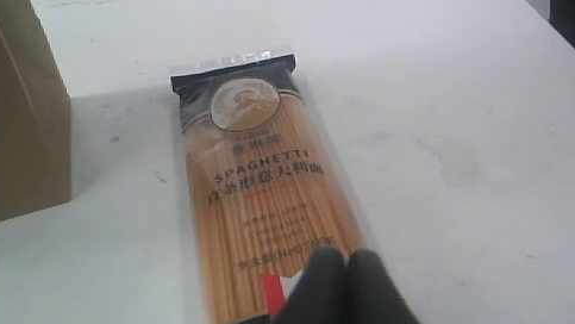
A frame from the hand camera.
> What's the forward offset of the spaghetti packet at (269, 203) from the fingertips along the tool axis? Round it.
~8 inches
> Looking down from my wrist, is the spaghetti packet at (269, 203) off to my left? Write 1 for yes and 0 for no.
1
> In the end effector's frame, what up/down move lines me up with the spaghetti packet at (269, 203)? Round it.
3 inches down
